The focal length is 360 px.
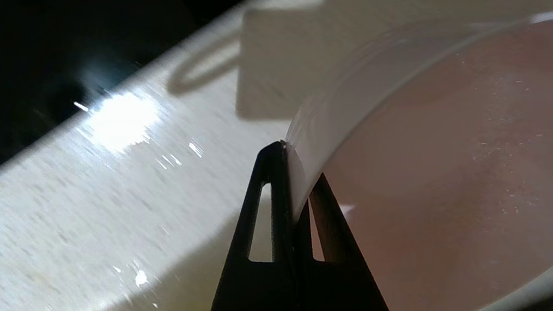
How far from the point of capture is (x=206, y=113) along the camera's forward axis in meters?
0.210

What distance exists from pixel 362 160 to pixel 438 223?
0.050 meters

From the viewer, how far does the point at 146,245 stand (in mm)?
237

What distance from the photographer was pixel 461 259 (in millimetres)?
172

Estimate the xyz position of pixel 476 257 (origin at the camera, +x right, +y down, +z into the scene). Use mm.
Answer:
(93, 48, 169)

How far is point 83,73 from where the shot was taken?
19.0cm

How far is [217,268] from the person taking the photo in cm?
24.2

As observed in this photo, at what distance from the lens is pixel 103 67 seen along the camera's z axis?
19.1 centimetres

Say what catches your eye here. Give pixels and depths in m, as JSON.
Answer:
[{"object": "pink bowl", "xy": [450, 189], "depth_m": 0.179}]

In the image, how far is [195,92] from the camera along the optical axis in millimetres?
204

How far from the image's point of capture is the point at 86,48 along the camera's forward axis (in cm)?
18.6

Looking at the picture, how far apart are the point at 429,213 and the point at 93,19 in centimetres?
20.1

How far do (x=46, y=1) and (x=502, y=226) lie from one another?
24.9 cm

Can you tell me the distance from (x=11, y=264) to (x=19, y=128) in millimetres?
103

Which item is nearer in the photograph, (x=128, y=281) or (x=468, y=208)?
(x=468, y=208)

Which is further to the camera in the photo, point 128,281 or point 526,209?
point 128,281

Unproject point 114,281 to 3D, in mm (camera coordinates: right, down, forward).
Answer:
(-119, 92, 244)
